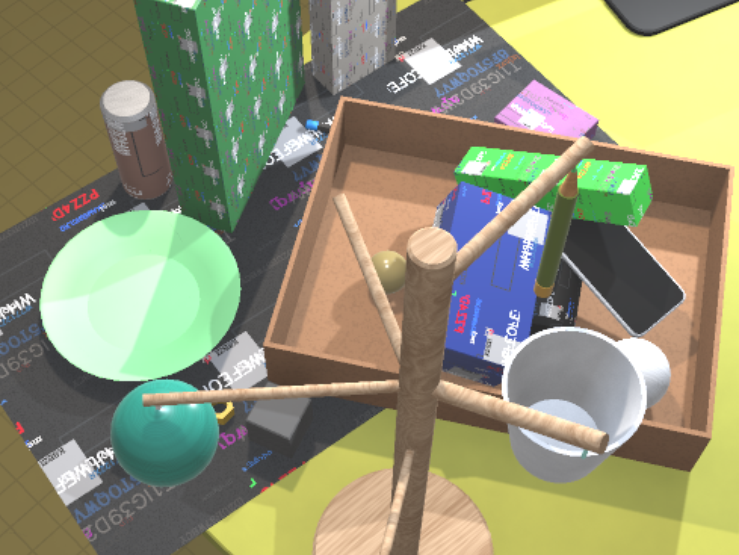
Input: As seen in the photo, which lies farther from the camera: the ball @ (163, 436) or the box @ (221, 62)?
Output: the box
Input: From where the camera is, is the spot at (95, 165) the more distant one compared to the plate @ (139, 295)? Answer yes or no.
Output: yes
Input: Camera-to-spot at (230, 206) range?
Output: ~1.177 meters
